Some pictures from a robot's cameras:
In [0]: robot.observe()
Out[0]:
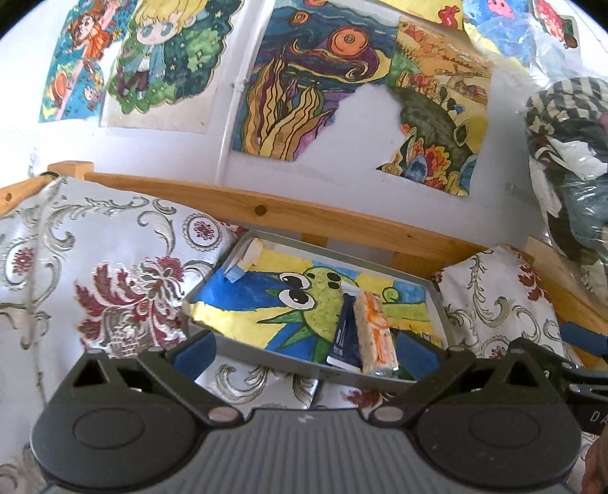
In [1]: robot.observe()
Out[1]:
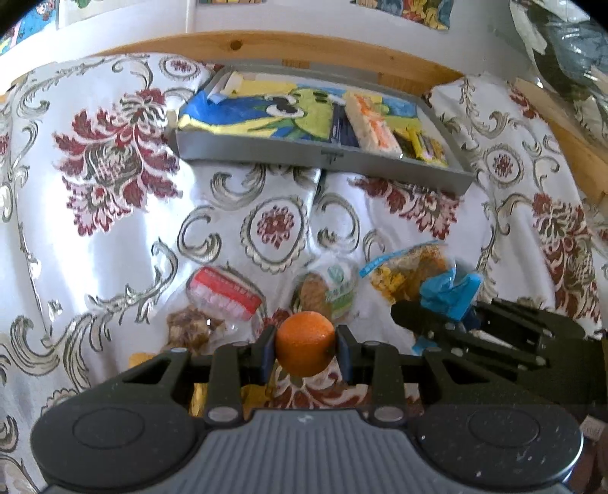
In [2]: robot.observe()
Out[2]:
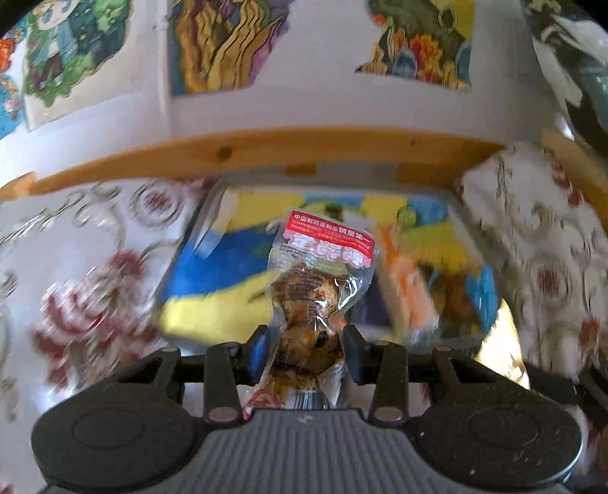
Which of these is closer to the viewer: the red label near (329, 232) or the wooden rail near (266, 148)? The red label is in front.
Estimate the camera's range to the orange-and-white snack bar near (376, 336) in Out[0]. Roughly 33.9 cm from the viewpoint.
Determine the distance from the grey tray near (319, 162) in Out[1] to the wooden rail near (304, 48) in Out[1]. The distance is about 28.5 cm.
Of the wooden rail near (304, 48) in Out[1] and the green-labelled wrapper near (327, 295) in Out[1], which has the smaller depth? Closer: the green-labelled wrapper
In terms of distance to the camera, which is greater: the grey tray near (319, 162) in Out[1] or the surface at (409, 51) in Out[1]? That would be the surface at (409, 51) in Out[1].
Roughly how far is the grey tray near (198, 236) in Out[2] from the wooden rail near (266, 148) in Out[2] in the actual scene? 15.7 cm or so.
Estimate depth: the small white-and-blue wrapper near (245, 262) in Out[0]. I'd say 45.2 cm.
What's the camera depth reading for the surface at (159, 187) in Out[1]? Around 24.1 cm.
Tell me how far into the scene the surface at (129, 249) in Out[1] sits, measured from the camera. Approximately 20.7 cm.
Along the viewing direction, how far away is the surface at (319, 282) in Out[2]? 14.9 cm from the camera.
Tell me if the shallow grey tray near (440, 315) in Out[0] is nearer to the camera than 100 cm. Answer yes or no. yes
